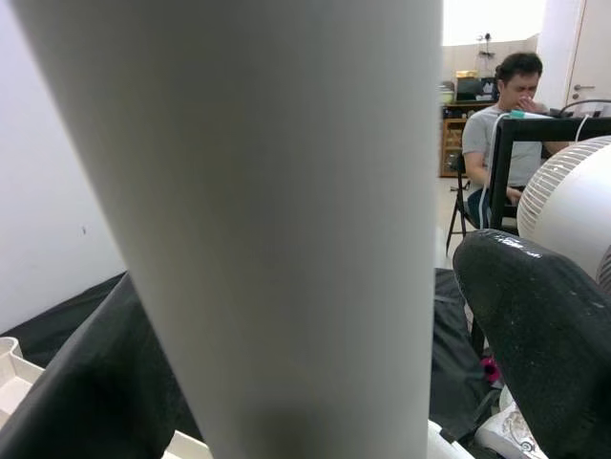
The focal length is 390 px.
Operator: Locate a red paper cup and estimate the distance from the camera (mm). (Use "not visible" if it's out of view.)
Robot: not visible
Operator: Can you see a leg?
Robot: Yep.
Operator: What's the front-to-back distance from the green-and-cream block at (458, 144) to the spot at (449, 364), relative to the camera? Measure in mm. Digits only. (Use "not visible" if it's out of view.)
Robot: not visible
